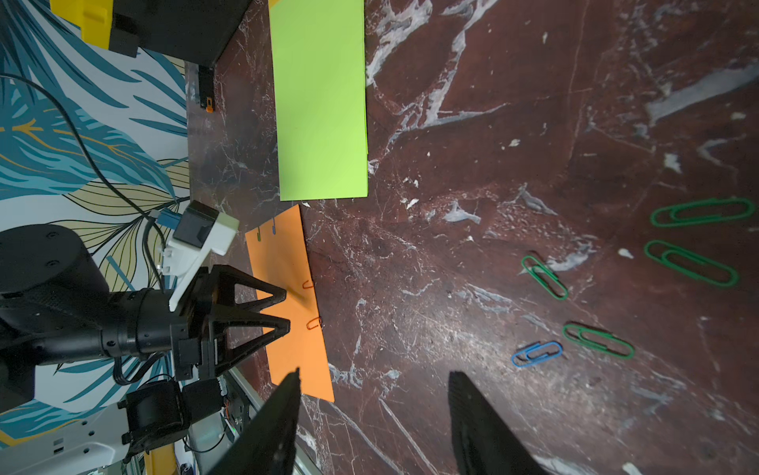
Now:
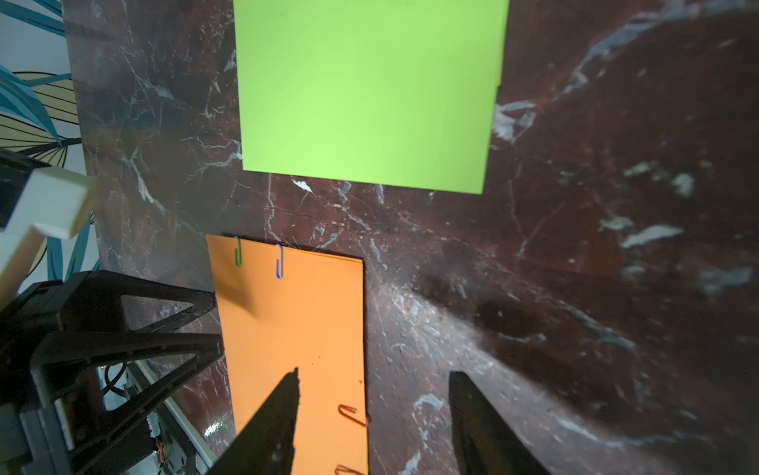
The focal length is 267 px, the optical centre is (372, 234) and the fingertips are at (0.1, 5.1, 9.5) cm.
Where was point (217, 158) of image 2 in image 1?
[268, 197]
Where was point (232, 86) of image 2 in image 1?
[275, 160]
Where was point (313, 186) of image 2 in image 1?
[310, 204]
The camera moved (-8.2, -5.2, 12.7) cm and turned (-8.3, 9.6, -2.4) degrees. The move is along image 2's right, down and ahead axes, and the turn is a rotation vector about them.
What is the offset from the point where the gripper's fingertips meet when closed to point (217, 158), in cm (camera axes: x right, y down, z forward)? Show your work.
In image 1: (268, 197)
Lens distortion: small
With the camera's turn undone = (268, 197) rotated by (8.3, -9.6, 2.4) degrees = (210, 145)
Disparity in y = 145 − 158 = -13 px
Pixels from centre = 145 − 234 = -89 px
Depth = (focal length × move down − pixels from centre × move ahead) ÷ disparity = (267 × (-5.2) − (-89) × 12.7) ÷ (-13) = (-1388.4 − (-1130.3)) ÷ (-13) = -258.1 ÷ (-13) = 19.9 cm
Right of the camera ≈ -11.5 cm
Down from the camera ≈ -5.3 cm
Offset = (right, down, depth) − fingertips = (-11.5, -5.3, 19.9) − (0.1, 5.1, 9.5) = (-11.6, -10.4, 10.4) cm
Between the fingers? no
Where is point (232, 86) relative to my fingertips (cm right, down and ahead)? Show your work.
In image 1: (275, 160)
Lens distortion: small
With the camera's turn undone = (275, 160) rotated by (8.3, -9.6, 2.4) degrees = (218, 102)
Disparity in y = 102 − 86 = 16 px
Pixels from centre = 102 − 234 = -132 px
Depth = (focal length × move down − pixels from centre × move ahead) ÷ disparity = (267 × (-5.2) − (-132) × 12.7) ÷ 16 = (-1388.4 − (-1676.4)) ÷ 16 = 288 ÷ 16 = 18.0 cm
Right of the camera ≈ -9.4 cm
Down from the camera ≈ -9.2 cm
Offset = (right, down, depth) − fingertips = (-9.4, -9.2, 18.0) − (0.1, 5.1, 9.5) = (-9.5, -14.3, 8.5) cm
Between the fingers? no
